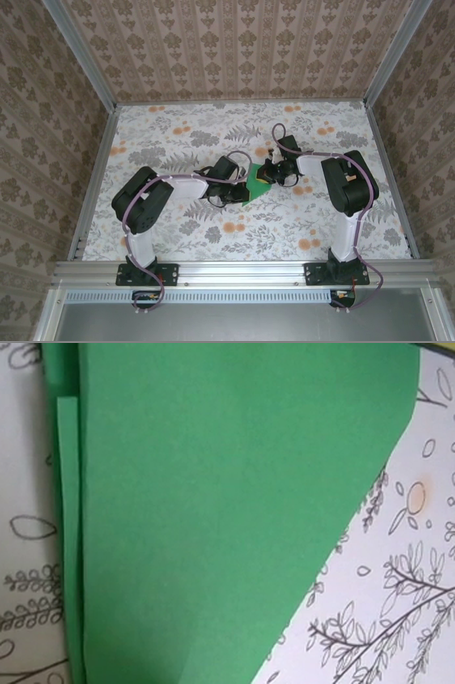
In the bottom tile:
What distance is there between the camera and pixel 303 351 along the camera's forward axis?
97 mm

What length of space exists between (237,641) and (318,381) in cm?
5.2

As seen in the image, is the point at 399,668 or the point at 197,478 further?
the point at 399,668

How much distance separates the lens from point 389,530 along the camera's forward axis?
0.137 m

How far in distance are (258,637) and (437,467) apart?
0.260ft

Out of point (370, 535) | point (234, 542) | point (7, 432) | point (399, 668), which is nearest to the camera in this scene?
point (7, 432)

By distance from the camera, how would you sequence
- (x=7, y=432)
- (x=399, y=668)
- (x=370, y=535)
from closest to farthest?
(x=7, y=432) < (x=370, y=535) < (x=399, y=668)

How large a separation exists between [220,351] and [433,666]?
0.428 feet

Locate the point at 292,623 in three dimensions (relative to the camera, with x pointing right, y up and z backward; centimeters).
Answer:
(1.4, -2.5, -11.4)

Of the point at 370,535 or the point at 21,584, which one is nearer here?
the point at 21,584

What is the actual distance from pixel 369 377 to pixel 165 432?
0.052 meters

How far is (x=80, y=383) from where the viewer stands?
0.239 ft

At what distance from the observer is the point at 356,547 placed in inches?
5.01

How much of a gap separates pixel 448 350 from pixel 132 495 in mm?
69

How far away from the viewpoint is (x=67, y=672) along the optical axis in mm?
77

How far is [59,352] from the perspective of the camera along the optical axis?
0.233ft

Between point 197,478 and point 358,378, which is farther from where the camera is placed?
point 358,378

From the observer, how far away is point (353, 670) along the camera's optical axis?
13.4 centimetres

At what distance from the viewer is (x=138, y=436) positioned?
0.252ft

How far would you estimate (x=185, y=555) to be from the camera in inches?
3.36

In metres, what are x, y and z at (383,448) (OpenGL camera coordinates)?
(0.036, 0.015, -0.122)

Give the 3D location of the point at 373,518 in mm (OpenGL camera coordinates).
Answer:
(36, -2, -130)
